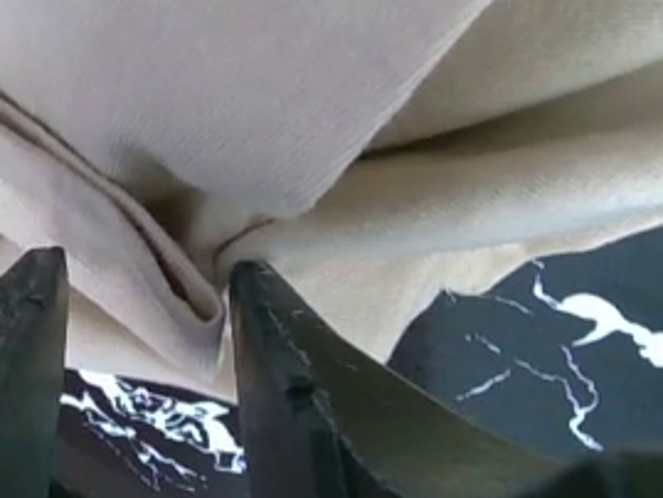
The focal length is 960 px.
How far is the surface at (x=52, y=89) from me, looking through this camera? 14.9 cm
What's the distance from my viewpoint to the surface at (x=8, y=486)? 7.7 cm
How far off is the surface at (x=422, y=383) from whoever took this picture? 21.8 cm
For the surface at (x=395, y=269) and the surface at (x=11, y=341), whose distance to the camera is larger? the surface at (x=395, y=269)
